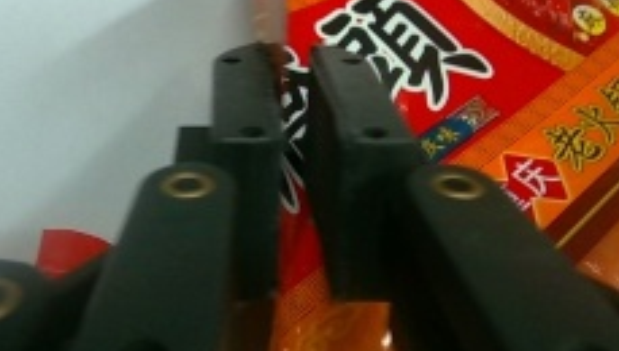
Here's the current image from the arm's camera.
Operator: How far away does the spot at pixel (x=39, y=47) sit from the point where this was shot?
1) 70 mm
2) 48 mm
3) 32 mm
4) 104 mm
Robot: 4)
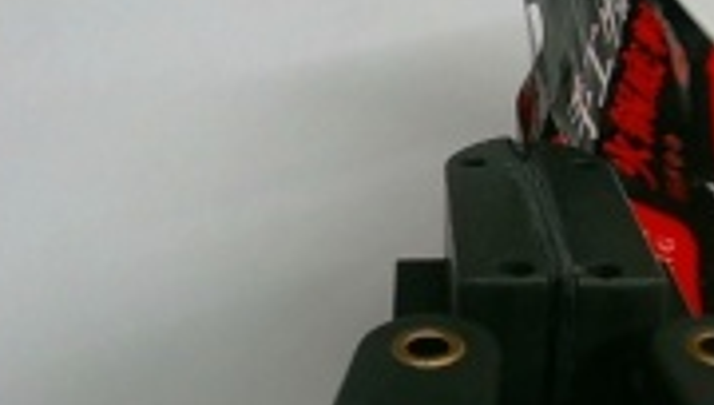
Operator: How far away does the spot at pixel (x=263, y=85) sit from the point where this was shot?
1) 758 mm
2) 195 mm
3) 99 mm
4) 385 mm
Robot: 2)
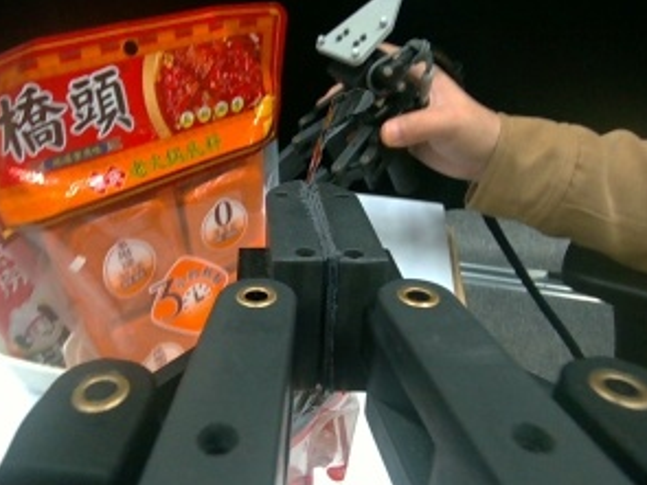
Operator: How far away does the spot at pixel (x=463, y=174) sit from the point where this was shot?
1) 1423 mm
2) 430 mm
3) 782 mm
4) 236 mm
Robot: 2)
